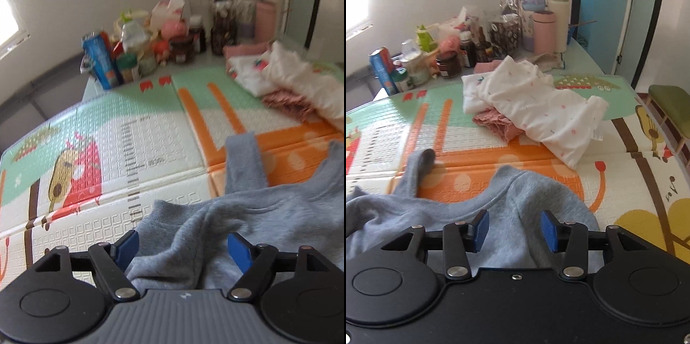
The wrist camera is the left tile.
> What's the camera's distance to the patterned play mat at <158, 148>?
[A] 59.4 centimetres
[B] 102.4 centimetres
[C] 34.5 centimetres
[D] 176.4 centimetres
[C]
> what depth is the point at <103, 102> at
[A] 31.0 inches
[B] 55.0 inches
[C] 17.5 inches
[C]
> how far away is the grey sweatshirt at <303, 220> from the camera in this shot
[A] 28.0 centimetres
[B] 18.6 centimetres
[B]
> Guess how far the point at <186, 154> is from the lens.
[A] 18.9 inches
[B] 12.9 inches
[B]
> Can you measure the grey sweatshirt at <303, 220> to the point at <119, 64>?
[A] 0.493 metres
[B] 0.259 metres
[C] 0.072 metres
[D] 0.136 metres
[A]
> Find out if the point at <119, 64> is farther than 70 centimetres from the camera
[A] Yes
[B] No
[B]
